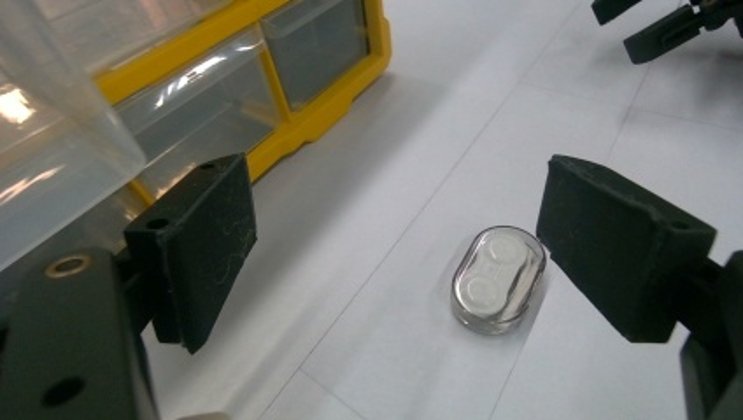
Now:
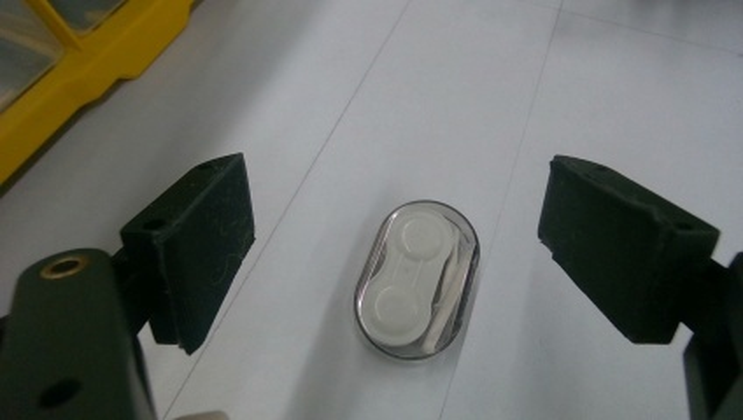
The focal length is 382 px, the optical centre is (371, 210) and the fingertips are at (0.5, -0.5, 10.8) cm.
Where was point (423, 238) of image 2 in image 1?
[504, 250]
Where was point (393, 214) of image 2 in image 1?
[483, 233]
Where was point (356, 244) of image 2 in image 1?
[455, 253]
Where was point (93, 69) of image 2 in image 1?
[294, 134]
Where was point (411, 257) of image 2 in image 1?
[495, 261]
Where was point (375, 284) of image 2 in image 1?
[468, 274]
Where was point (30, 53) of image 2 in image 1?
[266, 124]
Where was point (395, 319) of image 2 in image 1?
[480, 297]
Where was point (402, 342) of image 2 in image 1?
[484, 314]
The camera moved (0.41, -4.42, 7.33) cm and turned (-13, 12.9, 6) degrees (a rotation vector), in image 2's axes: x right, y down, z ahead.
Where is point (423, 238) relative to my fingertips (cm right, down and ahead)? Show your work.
In image 1: (504, 250)
Lens distortion: small
Without the rotation = (504, 250) rotated by (13, -12.9, -6) degrees = (412, 154)
Parallax in y = 154 - 238 = -84 px
Pixels from centre = 154 - 210 = -56 px
Depth = (focal length * move down - pixels from centre * move ahead) / parallax = (382 * (-4.42) - (-56) * 7.33) / (-84) = (-1688.44 - (-410.48)) / (-84) = -1277.96 / (-84) = 15.2 cm
Right of the camera = (x - centre x) * depth / focal length = (423 - 371) * 15.2 / 382 = 2.1 cm
Down from the camera = (y - centre y) * depth / focal length = (238 - 210) * 15.2 / 382 = 1.1 cm
From the fingertips = (right, down, depth) - fingertips = (2.1, 1.1, 15.2) - (0.5, -0.5, 10.8) = (1.6, 1.6, 4.4) cm
If I closed now, would that point be between the fingertips? no
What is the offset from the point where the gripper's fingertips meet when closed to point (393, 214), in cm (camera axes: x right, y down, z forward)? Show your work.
In image 1: (483, 233)
Lens distortion: small
Without the rotation = (483, 233) rotated by (13, -12.9, -6) degrees = (392, 139)
Parallax in y = 139 - 214 = -75 px
Pixels from centre = 139 - 210 = -71 px
Depth = (focal length * move down - pixels from centre * move ahead) / parallax = (382 * (-4.42) - (-71) * 7.33) / (-75) = (-1688.44 - (-520.43)) / (-75) = -1168.01 / (-75) = 15.6 cm
Right of the camera = (x - centre x) * depth / focal length = (393 - 371) * 15.6 / 382 = 0.9 cm
Down from the camera = (y - centre y) * depth / focal length = (214 - 210) * 15.6 / 382 = 0.2 cm
From the fingertips = (right, down, depth) - fingertips = (0.9, 0.2, 15.6) - (0.5, -0.5, 10.8) = (0.4, 0.7, 4.8) cm
If I closed now, would that point be between the fingertips? no
